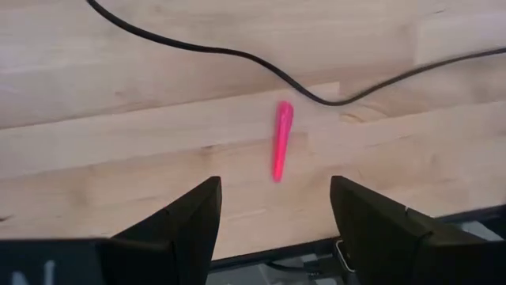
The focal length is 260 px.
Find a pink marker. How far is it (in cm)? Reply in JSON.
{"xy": [281, 138], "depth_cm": 26.2}
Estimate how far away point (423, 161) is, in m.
0.306
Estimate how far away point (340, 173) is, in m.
0.297
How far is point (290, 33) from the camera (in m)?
0.230
